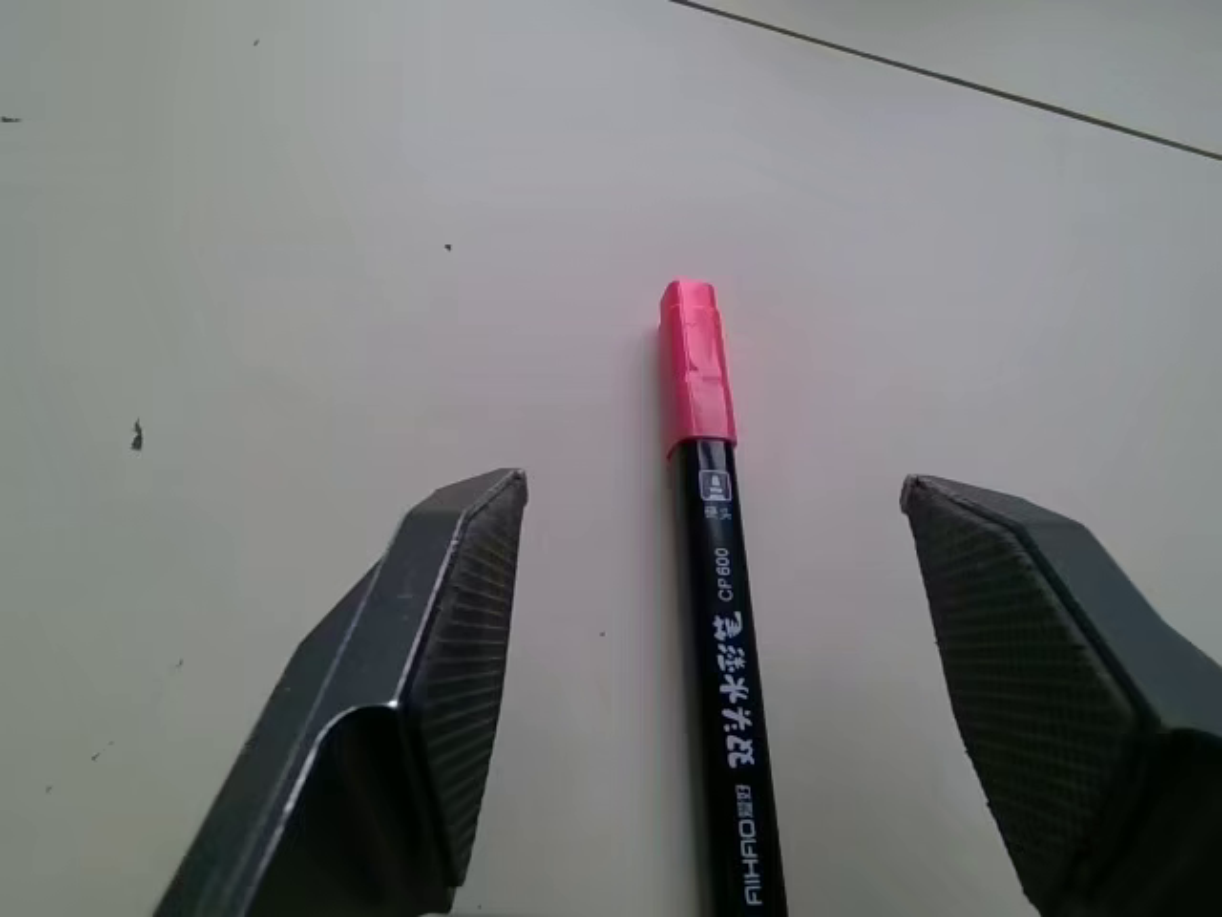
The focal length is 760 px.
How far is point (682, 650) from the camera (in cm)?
12.6
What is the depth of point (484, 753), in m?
0.07
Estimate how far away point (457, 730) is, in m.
0.07
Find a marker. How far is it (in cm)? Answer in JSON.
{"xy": [726, 631], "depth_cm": 11.9}
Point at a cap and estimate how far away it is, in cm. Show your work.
Location: (692, 363)
Edges: (659, 369), (726, 361)
Apparent size = sqrt((726 - 659)**2 + (369 - 361)**2) = 67 px
True size ~ 1.3 cm
Distance = focal length * true size / apparent size = 760 * 1.3 / 67 = 14.7 cm
